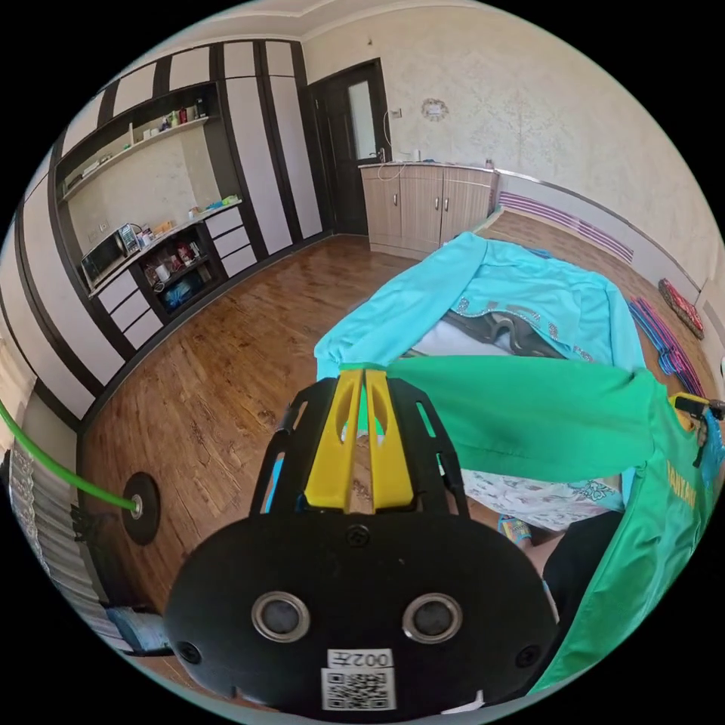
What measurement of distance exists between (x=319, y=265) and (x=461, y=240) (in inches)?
74.01

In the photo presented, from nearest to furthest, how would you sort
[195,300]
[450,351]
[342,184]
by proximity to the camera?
[450,351] < [195,300] < [342,184]

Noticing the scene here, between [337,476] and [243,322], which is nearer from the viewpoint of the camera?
[337,476]

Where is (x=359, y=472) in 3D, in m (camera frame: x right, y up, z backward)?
(-0.029, -0.409, -0.789)

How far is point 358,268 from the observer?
1.91 metres

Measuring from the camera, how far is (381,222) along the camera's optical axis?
1.86 metres

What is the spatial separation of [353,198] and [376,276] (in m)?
1.52

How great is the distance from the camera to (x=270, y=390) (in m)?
1.09

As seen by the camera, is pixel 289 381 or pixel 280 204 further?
pixel 280 204

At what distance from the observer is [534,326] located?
0.30 metres

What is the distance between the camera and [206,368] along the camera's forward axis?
126.9cm

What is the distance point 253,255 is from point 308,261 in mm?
696

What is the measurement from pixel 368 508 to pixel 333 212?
339.7cm

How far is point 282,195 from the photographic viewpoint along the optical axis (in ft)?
6.49

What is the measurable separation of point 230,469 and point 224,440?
167 mm

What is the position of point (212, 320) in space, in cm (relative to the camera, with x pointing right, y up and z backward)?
(-146.8, 46.1, -167.9)

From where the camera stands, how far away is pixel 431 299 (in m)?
0.38

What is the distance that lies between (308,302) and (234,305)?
0.85m

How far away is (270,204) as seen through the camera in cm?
192.7

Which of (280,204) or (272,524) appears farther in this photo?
(280,204)

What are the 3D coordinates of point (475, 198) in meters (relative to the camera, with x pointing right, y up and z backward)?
(0.853, 1.346, -1.229)

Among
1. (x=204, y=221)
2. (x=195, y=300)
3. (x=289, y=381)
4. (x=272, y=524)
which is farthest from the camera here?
(x=195, y=300)

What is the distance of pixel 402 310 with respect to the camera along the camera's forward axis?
37.8cm
